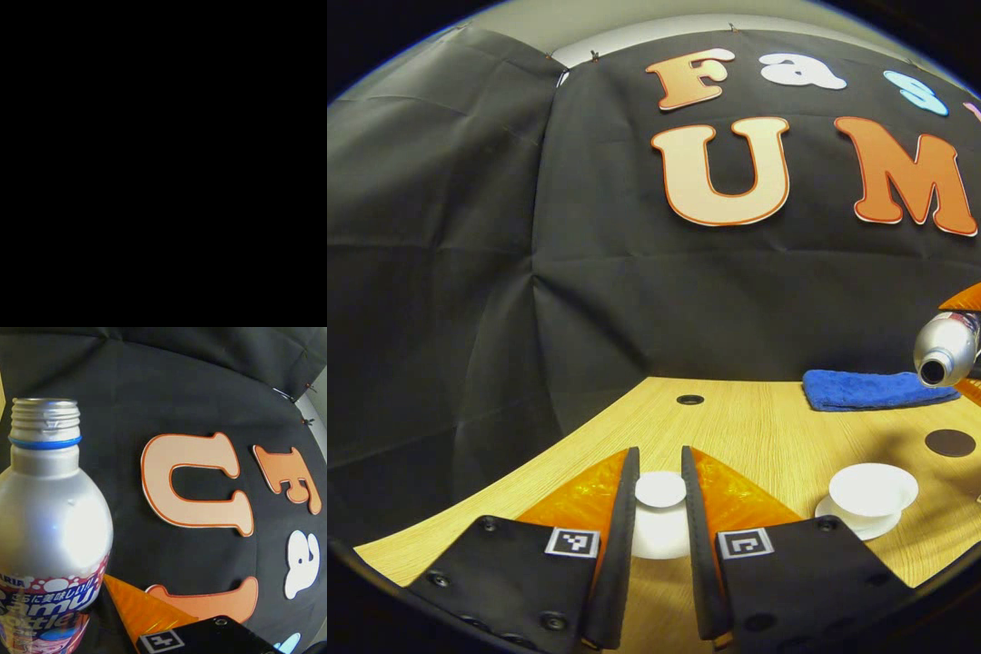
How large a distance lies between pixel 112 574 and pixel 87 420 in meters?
0.41

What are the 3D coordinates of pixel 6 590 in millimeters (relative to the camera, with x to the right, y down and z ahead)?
(-58, 49, 79)

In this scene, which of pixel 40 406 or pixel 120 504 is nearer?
pixel 40 406

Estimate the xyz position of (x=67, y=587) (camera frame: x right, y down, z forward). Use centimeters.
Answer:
(-3.4, 4.5, 8.7)

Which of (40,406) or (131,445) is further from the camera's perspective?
(131,445)

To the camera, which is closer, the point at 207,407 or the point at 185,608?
the point at 185,608

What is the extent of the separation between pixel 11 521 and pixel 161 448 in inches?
22.13

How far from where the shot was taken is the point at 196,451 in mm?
655

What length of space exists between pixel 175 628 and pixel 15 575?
69 millimetres

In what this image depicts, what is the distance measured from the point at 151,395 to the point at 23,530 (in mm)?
672

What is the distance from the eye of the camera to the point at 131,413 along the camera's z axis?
623 millimetres

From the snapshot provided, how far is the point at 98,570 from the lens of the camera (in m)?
0.10

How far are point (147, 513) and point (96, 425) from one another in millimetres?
267

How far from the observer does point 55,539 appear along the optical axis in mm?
77

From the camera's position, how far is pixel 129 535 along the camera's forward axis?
509mm

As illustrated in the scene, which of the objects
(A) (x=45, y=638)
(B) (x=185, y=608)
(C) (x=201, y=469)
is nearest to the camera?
(A) (x=45, y=638)

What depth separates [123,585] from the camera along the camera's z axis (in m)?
0.13

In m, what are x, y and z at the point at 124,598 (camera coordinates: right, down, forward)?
(-0.014, 0.063, 0.118)

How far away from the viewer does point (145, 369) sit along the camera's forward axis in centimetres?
65.4

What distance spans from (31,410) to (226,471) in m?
0.65

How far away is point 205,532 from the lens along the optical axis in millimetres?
576

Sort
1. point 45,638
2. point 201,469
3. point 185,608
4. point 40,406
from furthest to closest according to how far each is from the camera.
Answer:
point 201,469 > point 185,608 > point 45,638 > point 40,406

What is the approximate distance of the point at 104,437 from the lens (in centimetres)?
56.4
